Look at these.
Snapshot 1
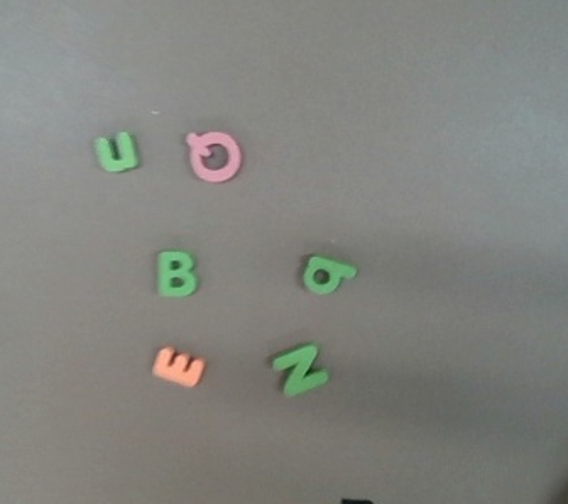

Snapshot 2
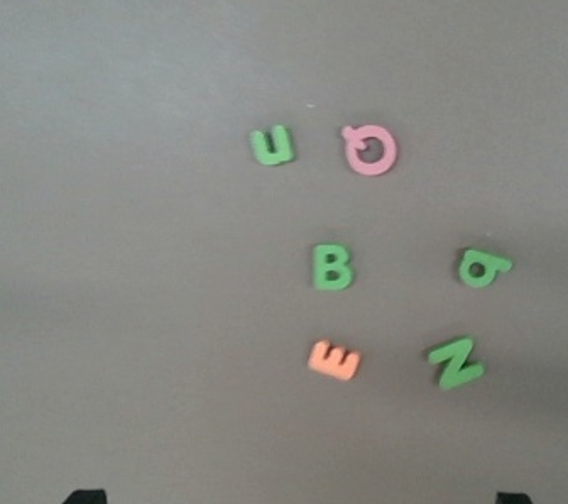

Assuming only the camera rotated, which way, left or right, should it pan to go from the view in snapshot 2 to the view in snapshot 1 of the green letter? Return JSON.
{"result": "right"}

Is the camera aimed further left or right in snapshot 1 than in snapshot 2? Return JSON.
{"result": "right"}

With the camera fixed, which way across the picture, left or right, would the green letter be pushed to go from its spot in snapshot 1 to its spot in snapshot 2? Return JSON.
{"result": "right"}

